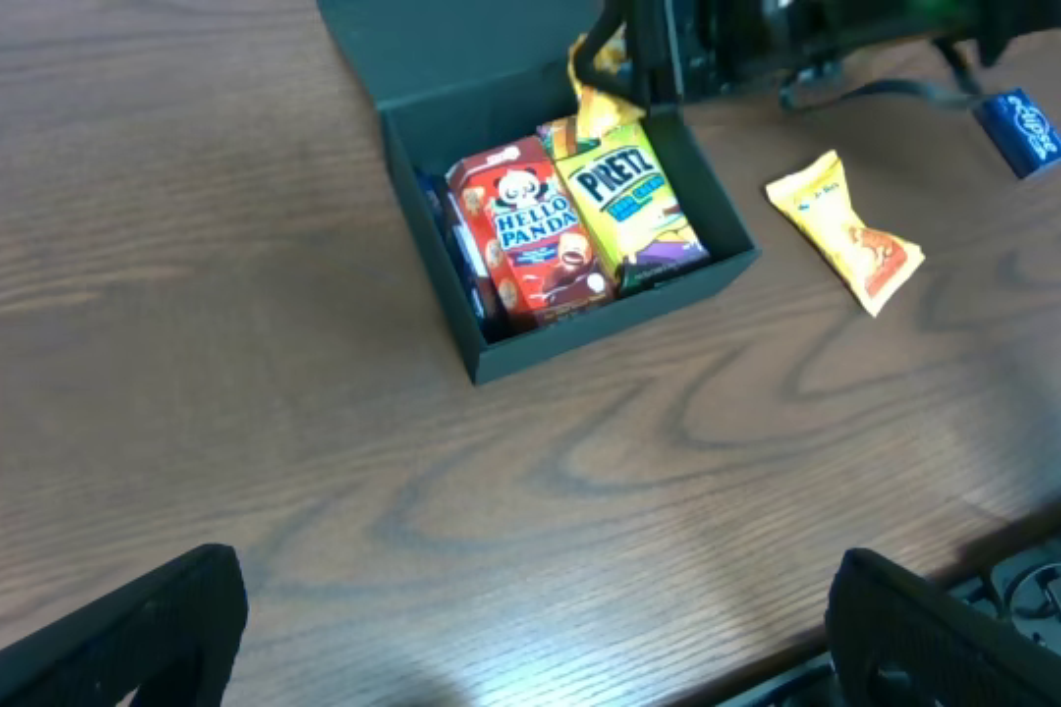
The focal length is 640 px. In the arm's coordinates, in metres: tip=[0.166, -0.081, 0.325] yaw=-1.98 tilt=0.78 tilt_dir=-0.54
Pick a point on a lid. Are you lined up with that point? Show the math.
Lid: at (423, 46)
Going straight down, the gripper lands at: (461, 566)
Offset right in the image ≈ -0.045 m
Offset up in the image ≈ 0.351 m
Image right, in the arm's axes = (cos(yaw), sin(yaw)) = (cos(-1.98), sin(-1.98)) = (-0.398, -0.917)
Image up, in the arm's axes = (-sin(yaw), cos(yaw)) = (0.917, -0.398)
Move = offset right × image right + offset up × image up = -0.045 × (-0.398, -0.917) + 0.351 × (0.917, -0.398) = (0.340, -0.098) m
Goal = tip + move = (0.166, -0.081) + (0.340, -0.098) = (0.506, -0.179) m
Distance to move = √(0.340² + (-0.098)²) = 0.354 m
Lined up (within 0.02 m)? 0.354 ≥ 0.02, so no
